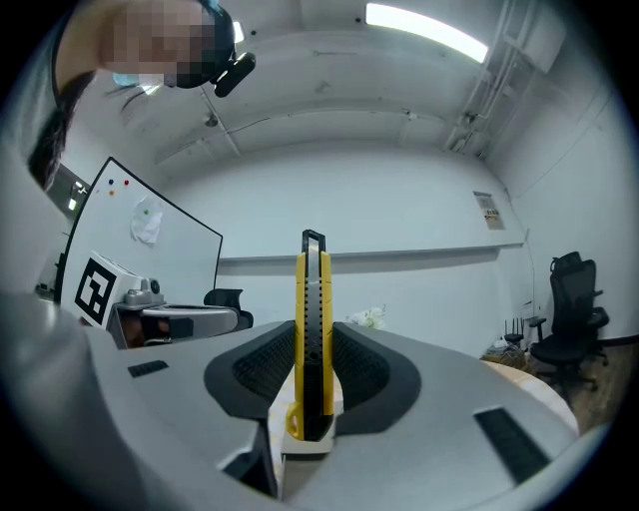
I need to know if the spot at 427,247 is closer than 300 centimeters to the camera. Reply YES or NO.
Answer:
YES
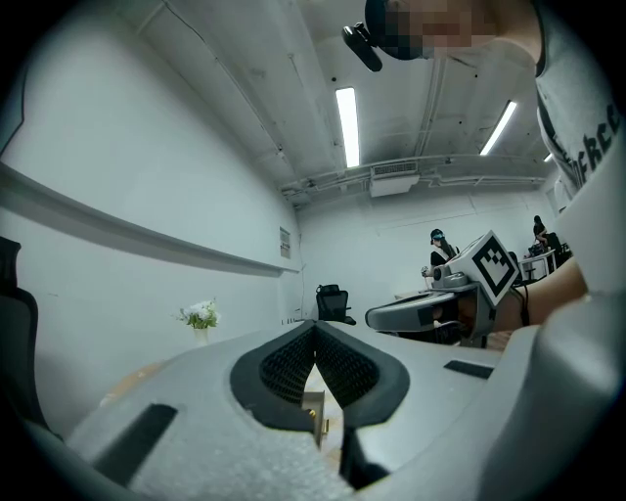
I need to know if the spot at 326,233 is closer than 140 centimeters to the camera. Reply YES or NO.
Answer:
NO
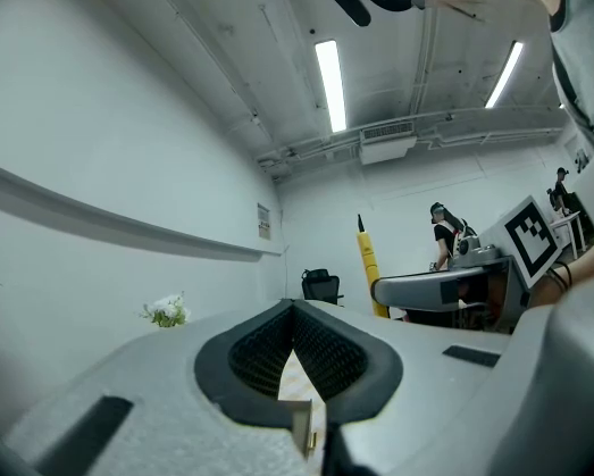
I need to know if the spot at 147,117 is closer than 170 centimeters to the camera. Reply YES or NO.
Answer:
YES
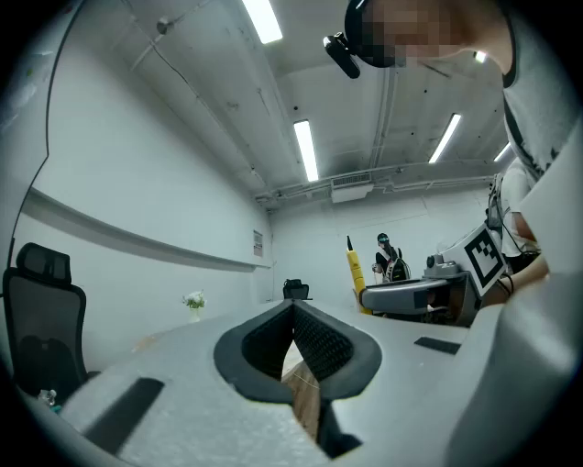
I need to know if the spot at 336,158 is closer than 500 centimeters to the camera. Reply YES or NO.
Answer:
YES
